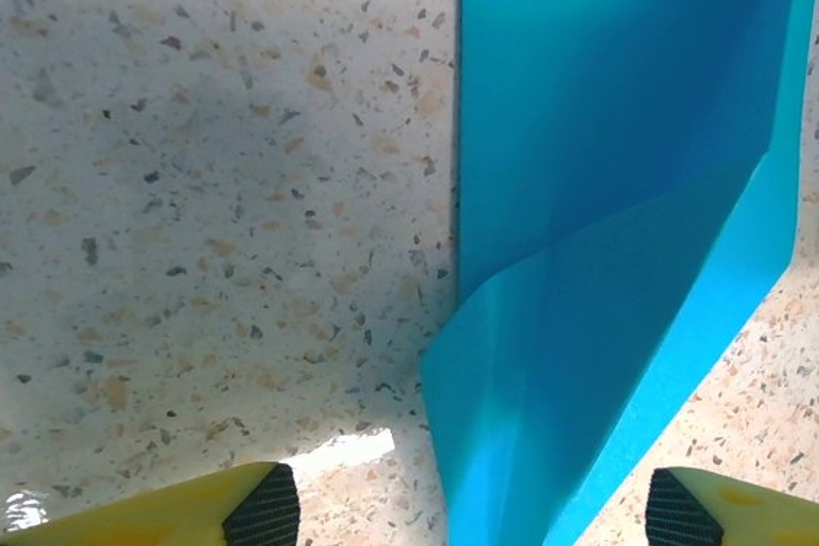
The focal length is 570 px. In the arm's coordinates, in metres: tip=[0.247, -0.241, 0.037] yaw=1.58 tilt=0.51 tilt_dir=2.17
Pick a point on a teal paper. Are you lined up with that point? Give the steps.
Teal paper: pixel (633, 66)
Where the gripper would land: (422, 430)
Error right in the image ~ 0.052 m
Error up in the image ~ 0.075 m
Image right, in the arm's axes = (cos(yaw), sin(yaw)) = (cos(1.58), sin(1.58)) = (-0.009, 1.000)
Image up, in the arm's axes = (-sin(yaw), cos(yaw)) = (-1.000, -0.009)
Move = error right * image right + error up * image up = 0.052 * (-0.009, 1.000) + 0.075 * (-1.000, -0.009) = (-0.075, 0.051) m
Target = tip + move = (0.247, -0.241) + (-0.075, 0.051) = (0.172, -0.190) m
Length of the move = sqrt((-0.075)**2 + 0.051**2) = 0.091 m
Lined up (within 0.02 m)? 0.091 >= 0.02, so no
